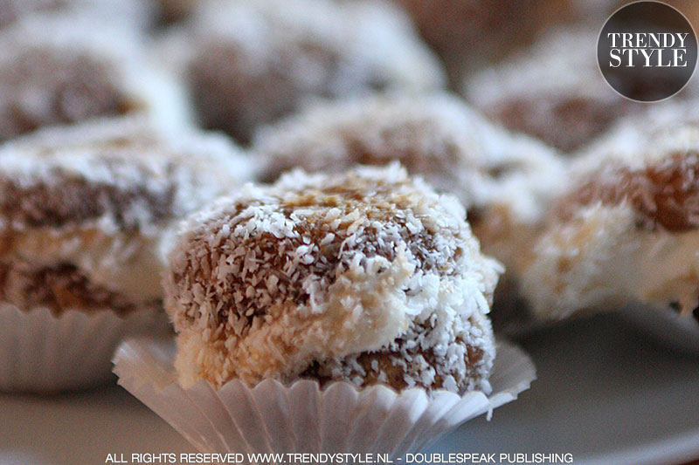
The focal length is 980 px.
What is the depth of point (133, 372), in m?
0.140
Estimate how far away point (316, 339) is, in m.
0.121
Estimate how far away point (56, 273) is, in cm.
15.4
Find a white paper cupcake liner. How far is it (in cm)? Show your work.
Location: (309, 406)
Edges: (121, 385), (526, 388)
Size in the image = √((526 - 121)² + (388 - 385)²) = 405 px
Physical size ≈ 5.3 cm
Distance = focal length · physical size / size in the image = 980 · 5.3 / 405 = 12.8 cm
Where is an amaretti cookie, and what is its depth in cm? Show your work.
Location: (333, 285)
Edges: (165, 283), (493, 288)
Size in the image = √((493 - 165)² + (288 - 283)²) = 328 px
Physical size ≈ 4.2 cm
Distance = focal length · physical size / size in the image = 980 · 4.2 / 328 = 12.5 cm
